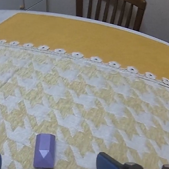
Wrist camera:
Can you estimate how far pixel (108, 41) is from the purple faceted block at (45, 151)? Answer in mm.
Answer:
Around 292 mm.
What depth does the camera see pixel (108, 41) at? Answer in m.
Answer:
Around 0.389 m.
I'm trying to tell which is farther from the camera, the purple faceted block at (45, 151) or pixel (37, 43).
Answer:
Pixel (37, 43) is further.
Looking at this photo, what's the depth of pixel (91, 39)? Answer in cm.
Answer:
Approximately 38.5 cm.
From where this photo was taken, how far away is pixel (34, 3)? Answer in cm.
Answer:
Roughly 94.8 cm.
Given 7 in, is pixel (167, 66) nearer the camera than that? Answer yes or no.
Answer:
no
